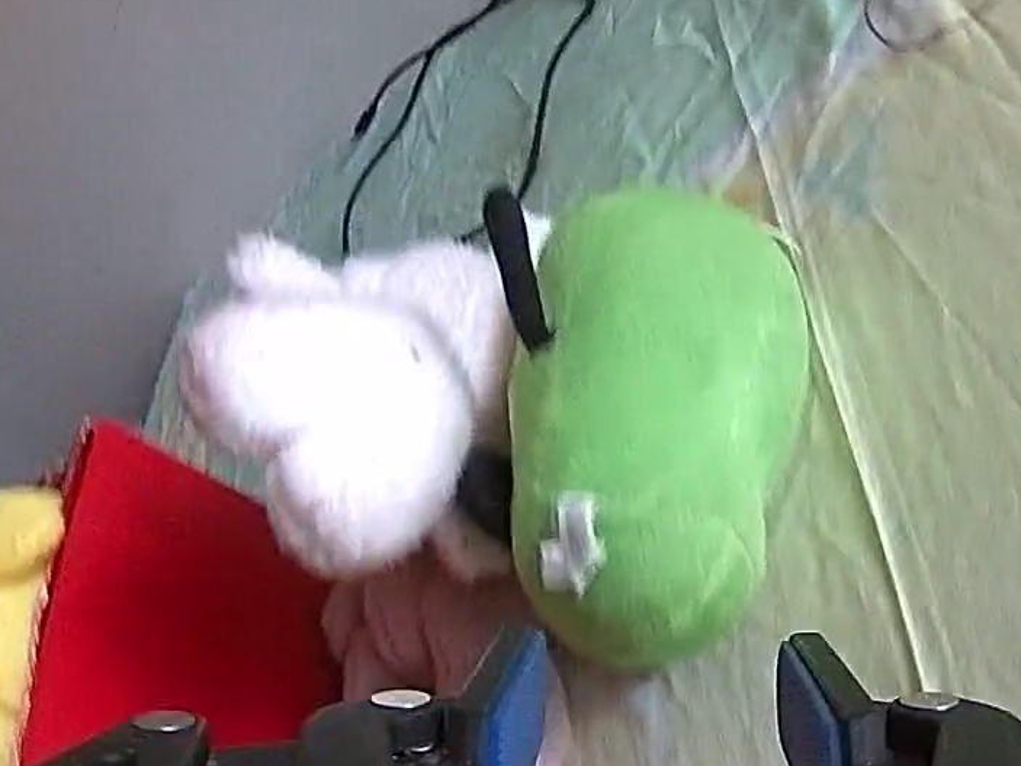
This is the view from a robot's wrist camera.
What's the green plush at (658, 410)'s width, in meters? roughly 0.065 meters
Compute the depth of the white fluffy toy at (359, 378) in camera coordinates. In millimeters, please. roughly 237 millimeters
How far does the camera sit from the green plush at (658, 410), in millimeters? roughly 235 millimeters
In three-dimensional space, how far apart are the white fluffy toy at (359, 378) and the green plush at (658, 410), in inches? roughly 2.7 inches
